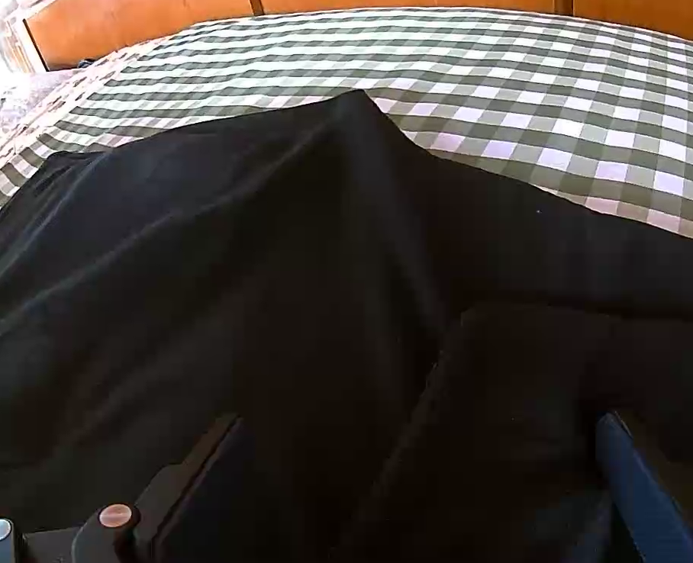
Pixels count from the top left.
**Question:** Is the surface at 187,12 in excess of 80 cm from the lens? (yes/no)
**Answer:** no

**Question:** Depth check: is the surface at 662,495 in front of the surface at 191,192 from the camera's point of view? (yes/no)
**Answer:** yes

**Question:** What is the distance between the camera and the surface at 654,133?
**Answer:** Depth: 21.0 cm.

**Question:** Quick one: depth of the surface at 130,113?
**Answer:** It's about 40.6 cm away.

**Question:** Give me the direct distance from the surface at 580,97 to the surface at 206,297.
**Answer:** The distance is about 23.6 cm.

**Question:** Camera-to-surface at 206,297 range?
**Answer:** I'd say 17.5 cm.

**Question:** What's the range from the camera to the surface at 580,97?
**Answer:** I'd say 24.5 cm.

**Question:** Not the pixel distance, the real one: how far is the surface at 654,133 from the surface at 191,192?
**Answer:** Straight line: 24.5 cm.

